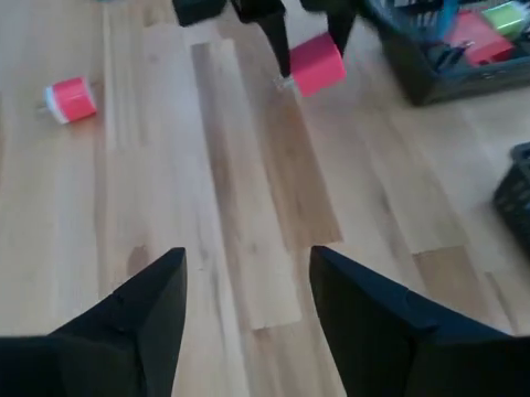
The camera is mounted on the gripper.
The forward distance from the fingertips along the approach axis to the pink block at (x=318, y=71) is 20.2 cm.
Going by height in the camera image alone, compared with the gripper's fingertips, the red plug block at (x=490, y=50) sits higher.
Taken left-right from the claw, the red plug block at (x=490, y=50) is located 21.5 cm right.
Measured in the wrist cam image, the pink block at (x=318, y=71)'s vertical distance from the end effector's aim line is 5.3 cm up.
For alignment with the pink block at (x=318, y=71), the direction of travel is right.
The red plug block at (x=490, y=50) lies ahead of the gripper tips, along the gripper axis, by 22.8 cm.
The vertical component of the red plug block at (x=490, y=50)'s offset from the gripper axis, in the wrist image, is 7.0 cm up.
